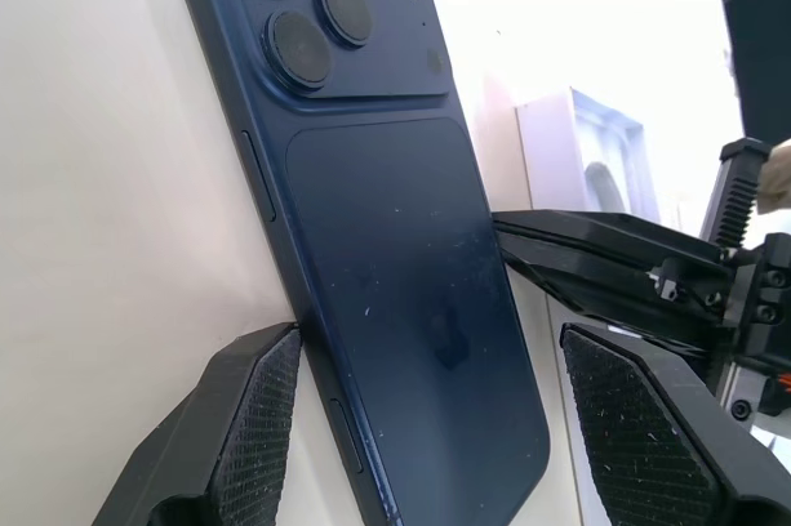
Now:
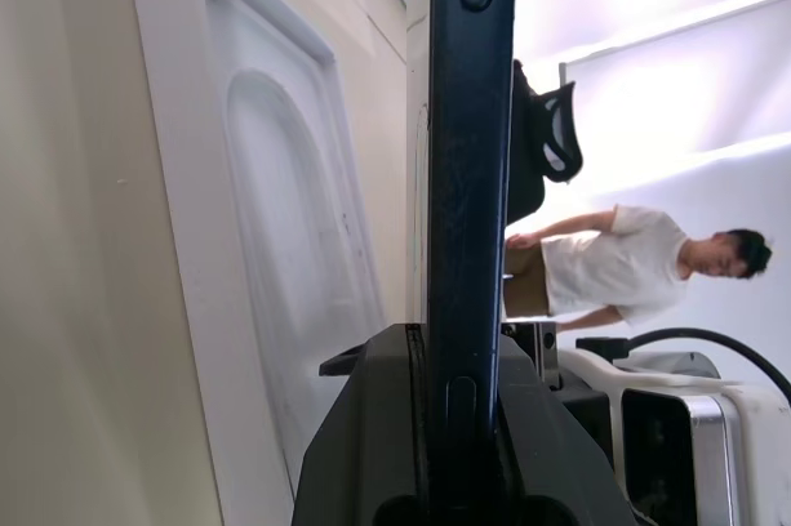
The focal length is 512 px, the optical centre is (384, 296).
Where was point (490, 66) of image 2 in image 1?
moved
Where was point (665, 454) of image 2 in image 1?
out of view
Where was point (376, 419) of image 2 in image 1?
on the gripper
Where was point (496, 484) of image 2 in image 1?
on the gripper
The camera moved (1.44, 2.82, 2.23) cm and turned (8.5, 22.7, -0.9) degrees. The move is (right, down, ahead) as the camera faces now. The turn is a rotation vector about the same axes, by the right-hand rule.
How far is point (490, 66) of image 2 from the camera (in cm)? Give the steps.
In image 1: it moved, so can't triangulate
Estimated depth ≈ 6.2 cm
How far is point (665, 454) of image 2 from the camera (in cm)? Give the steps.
In image 1: out of view, so can't triangulate
Estimated depth ≈ 14.6 cm
